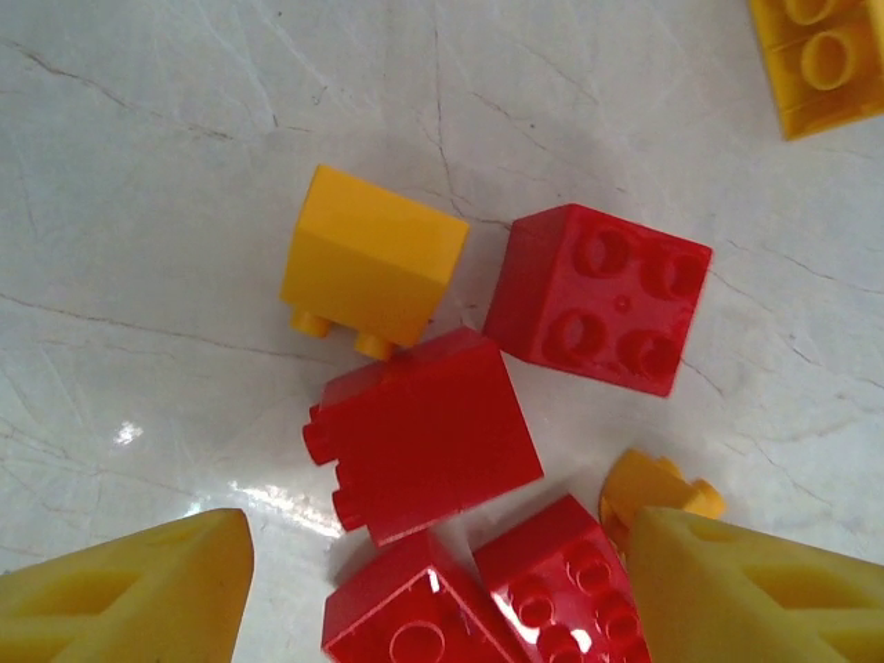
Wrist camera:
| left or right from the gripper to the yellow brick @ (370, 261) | left |
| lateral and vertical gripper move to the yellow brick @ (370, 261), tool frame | left: 13 mm, up: 38 mm |
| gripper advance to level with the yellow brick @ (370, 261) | 34 mm |
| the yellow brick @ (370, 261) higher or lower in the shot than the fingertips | higher |
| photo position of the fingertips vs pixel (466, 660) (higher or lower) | higher |
